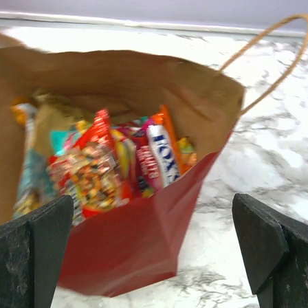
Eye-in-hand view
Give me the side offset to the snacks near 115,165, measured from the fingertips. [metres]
Roughly 0.039 metres left for the snacks near 115,165.
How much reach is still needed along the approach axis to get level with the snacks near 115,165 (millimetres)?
About 87 millimetres, forward only.
